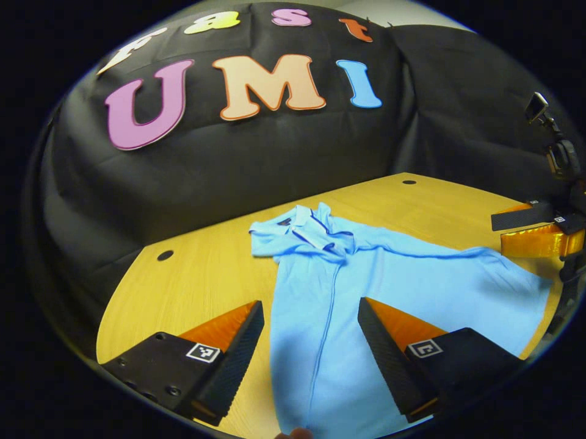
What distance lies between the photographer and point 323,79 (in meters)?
0.50

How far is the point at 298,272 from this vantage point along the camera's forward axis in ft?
0.99

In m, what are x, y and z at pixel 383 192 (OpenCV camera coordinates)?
(0.292, -0.103, 0.583)

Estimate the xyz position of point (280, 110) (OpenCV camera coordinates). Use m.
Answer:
(-0.045, -0.379, 0.509)

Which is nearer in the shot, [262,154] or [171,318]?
[171,318]

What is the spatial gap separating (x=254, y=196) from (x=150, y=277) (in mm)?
407

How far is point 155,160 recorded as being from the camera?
45.0 centimetres

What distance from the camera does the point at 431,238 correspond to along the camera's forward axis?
309 millimetres

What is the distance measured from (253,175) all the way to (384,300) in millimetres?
510

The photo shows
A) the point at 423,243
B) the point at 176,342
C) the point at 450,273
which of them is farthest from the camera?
the point at 423,243

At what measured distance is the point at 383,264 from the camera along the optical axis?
0.861ft

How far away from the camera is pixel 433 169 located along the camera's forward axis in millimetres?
736

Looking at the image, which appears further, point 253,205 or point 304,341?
point 253,205

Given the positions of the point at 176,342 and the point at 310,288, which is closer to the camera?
the point at 176,342

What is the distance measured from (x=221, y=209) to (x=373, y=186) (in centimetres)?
52.6

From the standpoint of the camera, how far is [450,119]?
52.2 cm

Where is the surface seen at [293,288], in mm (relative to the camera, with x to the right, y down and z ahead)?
(-1, 114, 268)

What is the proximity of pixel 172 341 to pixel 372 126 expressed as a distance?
811 mm

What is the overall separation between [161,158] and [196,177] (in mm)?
136

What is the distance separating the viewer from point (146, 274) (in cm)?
37.5

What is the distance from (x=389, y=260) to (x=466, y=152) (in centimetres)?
75.3

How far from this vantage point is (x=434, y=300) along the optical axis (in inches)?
6.85

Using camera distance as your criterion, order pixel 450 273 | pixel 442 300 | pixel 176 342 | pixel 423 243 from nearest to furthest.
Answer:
pixel 176 342 < pixel 442 300 < pixel 450 273 < pixel 423 243
